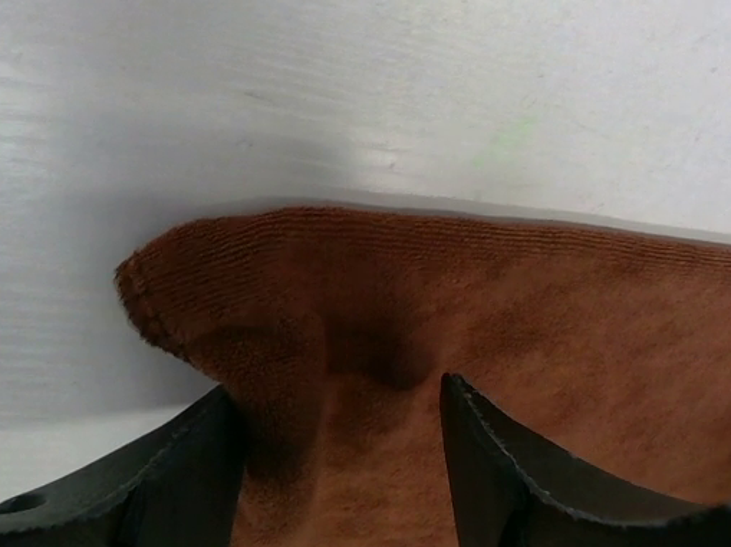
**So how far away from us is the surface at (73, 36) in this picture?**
10.0 cm

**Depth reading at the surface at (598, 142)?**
14.3 cm

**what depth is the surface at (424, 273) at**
14.5 cm

